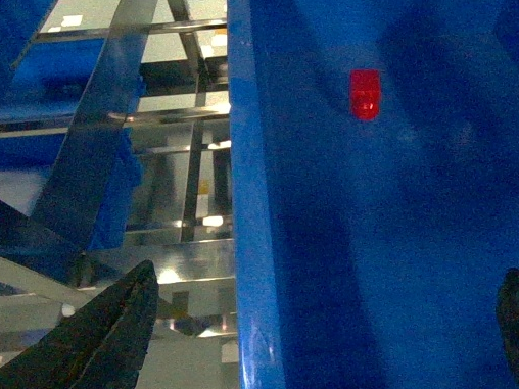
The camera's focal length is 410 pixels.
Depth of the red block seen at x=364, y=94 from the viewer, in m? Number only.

0.45

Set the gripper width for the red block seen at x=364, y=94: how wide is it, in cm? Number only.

4

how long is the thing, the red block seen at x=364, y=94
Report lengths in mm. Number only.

59

